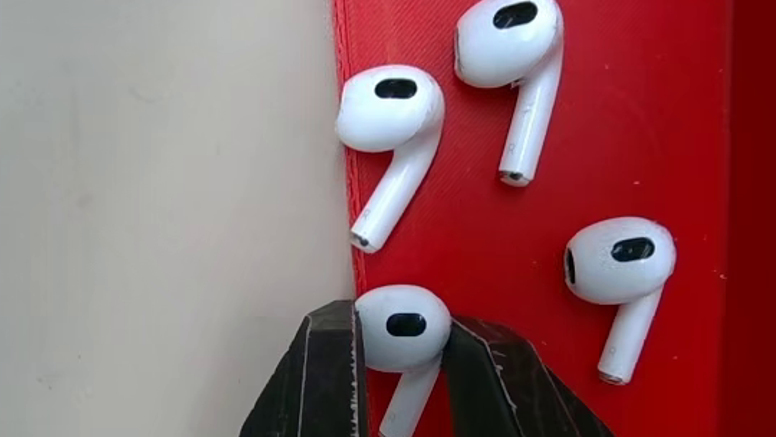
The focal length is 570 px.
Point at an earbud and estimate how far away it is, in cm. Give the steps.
Pixel: (393, 107)
Edges: (390, 66), (390, 233)
Apparent span = 233 - 66 = 167 px
Physical span: about 2.8 cm
Depth = focal length * physical span / apparent span = 570 * 2.8 / 167 = 9.6 cm
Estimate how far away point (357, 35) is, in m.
0.103
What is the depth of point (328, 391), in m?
0.069
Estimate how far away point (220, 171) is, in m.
0.114
